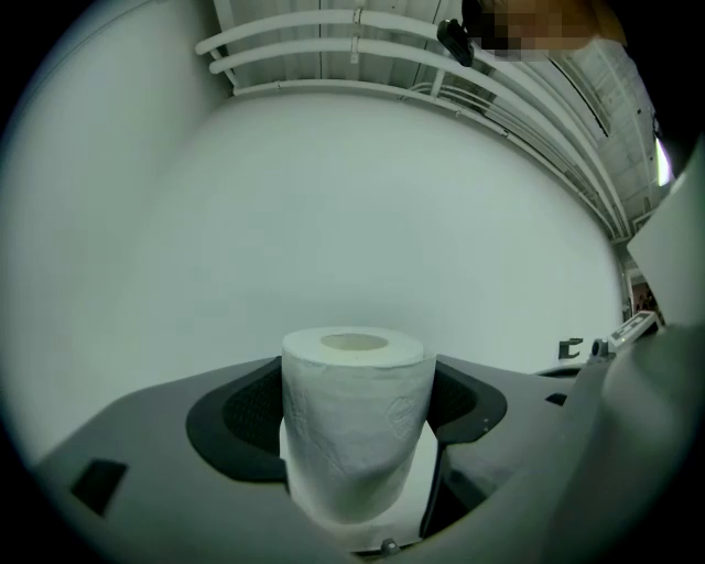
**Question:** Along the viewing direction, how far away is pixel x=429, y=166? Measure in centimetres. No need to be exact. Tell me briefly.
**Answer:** The estimated depth of pixel x=429, y=166 from the camera is 60 centimetres.

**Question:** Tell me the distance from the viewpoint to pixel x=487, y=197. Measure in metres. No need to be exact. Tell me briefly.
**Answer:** From the lens, pixel x=487, y=197 is about 0.60 metres away.

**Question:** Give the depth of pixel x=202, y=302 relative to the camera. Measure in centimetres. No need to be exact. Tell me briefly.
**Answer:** Relative to the camera, pixel x=202, y=302 sits at a depth of 40 centimetres.

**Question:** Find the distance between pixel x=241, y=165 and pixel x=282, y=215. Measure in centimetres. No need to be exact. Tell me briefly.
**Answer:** The distance from pixel x=241, y=165 to pixel x=282, y=215 is 34 centimetres.

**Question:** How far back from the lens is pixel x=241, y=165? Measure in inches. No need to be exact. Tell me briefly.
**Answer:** Relative to the camera, pixel x=241, y=165 sits at a depth of 20 inches.

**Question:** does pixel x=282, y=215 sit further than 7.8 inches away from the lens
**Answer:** yes

